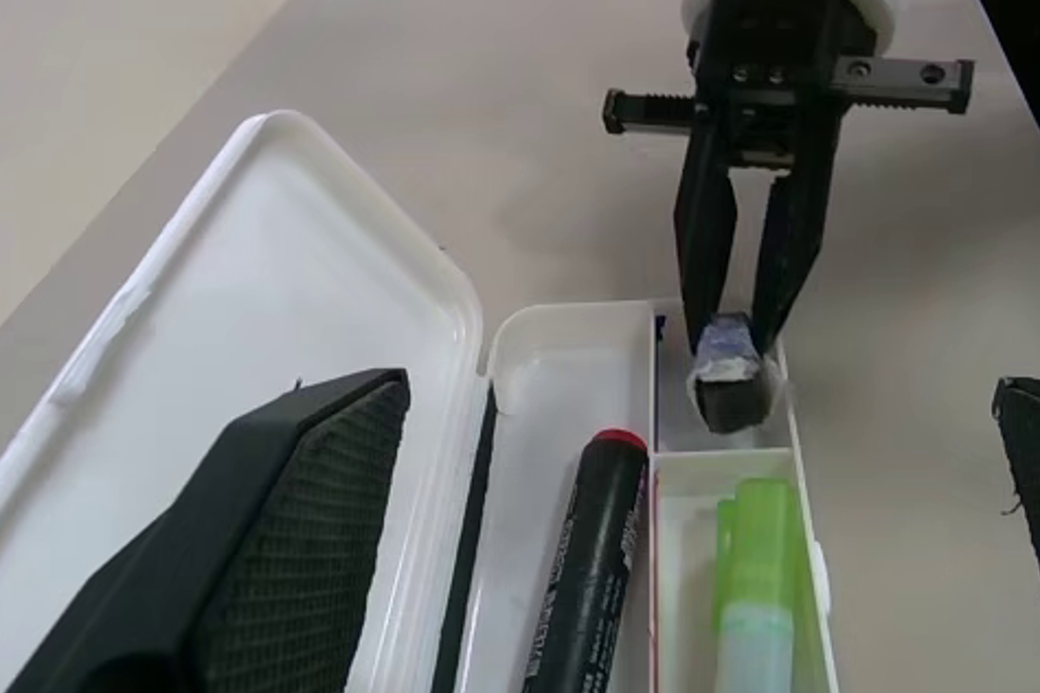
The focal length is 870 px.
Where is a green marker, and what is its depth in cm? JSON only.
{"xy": [758, 520], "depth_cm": 19.9}
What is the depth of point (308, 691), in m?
0.073
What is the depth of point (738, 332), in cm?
23.5
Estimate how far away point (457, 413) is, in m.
0.242
